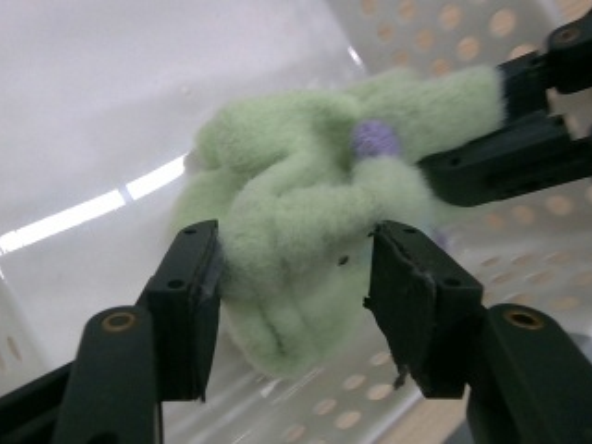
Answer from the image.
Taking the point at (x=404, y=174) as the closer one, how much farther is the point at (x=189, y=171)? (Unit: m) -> 0.047 meters
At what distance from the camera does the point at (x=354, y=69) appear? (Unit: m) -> 0.213 meters
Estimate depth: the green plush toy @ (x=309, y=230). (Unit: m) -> 0.117 meters
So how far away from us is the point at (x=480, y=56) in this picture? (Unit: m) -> 0.175 meters
